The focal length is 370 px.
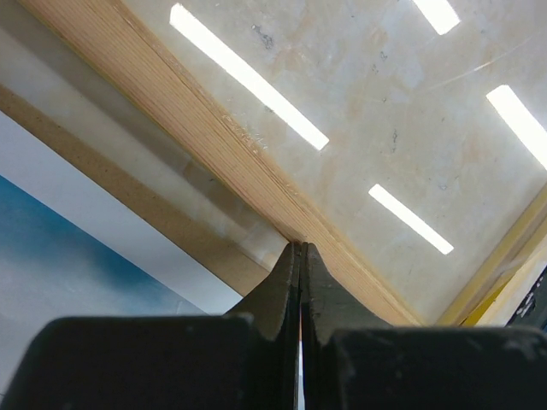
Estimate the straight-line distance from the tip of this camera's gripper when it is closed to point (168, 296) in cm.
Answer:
5.5

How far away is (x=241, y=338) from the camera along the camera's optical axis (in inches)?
1.30

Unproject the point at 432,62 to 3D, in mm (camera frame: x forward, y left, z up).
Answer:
(172, -77, 69)

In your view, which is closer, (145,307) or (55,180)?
(55,180)

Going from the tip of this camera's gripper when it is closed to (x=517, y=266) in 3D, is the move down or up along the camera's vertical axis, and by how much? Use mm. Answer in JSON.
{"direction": "down", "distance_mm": 27}

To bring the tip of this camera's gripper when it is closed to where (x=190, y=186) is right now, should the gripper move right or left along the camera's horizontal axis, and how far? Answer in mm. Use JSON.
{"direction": "left", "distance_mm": 42}

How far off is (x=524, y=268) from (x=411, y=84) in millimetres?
195

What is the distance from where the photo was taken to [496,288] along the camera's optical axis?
262mm

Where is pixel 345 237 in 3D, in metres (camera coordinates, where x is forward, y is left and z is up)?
(0.184, -0.037, -0.016)

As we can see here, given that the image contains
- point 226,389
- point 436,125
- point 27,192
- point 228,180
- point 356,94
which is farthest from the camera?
point 436,125

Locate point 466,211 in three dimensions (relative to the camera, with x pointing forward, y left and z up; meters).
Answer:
(0.222, -0.121, -0.004)

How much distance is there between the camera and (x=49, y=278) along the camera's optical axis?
128 millimetres

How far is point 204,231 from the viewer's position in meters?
0.148

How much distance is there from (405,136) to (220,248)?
105 mm

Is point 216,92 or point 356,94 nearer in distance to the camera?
point 216,92

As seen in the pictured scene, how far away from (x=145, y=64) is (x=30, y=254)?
0.232 feet

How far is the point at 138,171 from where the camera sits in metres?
0.130

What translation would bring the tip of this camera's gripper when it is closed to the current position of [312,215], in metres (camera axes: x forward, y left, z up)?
(0.015, -0.006, 0.015)

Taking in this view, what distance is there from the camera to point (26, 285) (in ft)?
0.412

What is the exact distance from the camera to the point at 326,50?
146 millimetres

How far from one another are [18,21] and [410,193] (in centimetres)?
17.5

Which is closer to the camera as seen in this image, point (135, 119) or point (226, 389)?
point (226, 389)

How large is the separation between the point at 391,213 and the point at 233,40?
117 mm

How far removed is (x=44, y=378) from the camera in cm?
3.2

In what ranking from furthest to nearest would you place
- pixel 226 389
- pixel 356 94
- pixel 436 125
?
pixel 436 125 → pixel 356 94 → pixel 226 389

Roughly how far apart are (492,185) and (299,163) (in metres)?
0.146

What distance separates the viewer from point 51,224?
12.2cm
